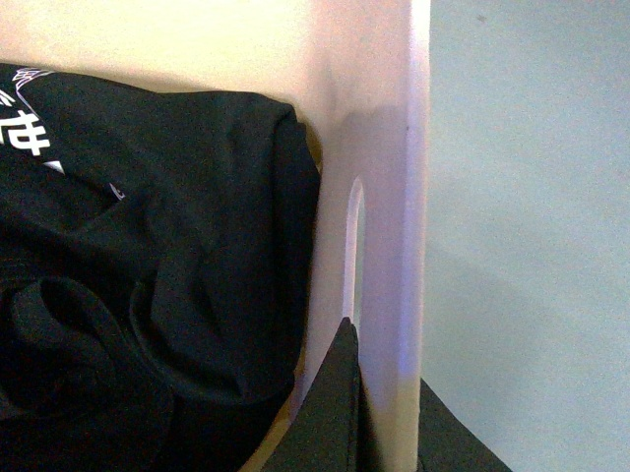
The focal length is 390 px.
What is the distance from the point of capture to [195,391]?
7.58 inches

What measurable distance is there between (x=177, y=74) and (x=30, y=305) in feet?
0.471

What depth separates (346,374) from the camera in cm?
7.7

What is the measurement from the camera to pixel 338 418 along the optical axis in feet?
0.218

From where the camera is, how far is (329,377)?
0.250 ft

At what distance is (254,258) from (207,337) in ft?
0.150

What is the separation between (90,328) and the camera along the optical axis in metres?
0.209

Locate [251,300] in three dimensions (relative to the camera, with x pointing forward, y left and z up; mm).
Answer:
(192, 31, -29)

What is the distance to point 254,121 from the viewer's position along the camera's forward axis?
205 millimetres

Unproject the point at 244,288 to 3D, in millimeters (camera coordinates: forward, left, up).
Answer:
(192, 35, -23)

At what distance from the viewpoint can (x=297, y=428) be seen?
0.212 feet

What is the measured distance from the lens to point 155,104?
20.9 cm

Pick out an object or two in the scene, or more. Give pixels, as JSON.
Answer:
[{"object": "slot handle", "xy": [352, 246]}]

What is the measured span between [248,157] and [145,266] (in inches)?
3.28
